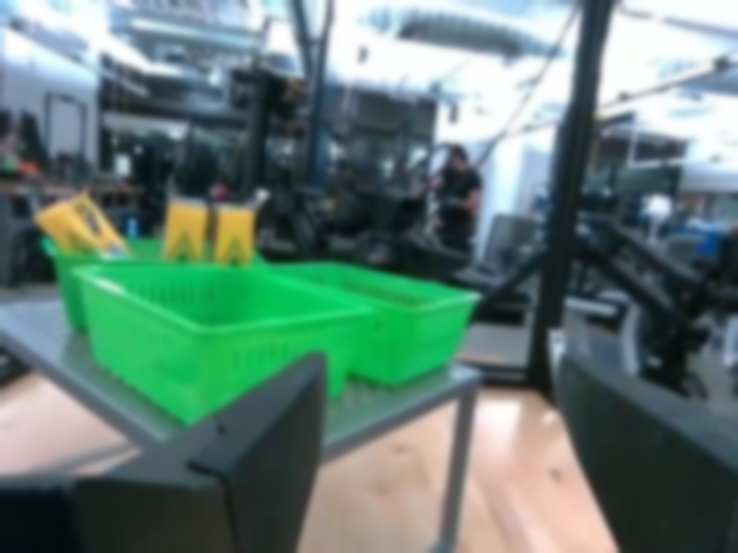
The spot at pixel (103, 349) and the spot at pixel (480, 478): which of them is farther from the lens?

spot at pixel (480, 478)

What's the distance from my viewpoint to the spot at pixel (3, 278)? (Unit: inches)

168.5

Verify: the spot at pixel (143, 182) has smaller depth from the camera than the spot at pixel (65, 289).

no

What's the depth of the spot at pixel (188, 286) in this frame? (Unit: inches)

14.2

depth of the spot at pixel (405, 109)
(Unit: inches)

170.0

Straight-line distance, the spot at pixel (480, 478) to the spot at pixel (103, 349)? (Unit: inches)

15.3

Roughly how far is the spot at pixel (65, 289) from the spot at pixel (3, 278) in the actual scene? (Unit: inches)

189.7

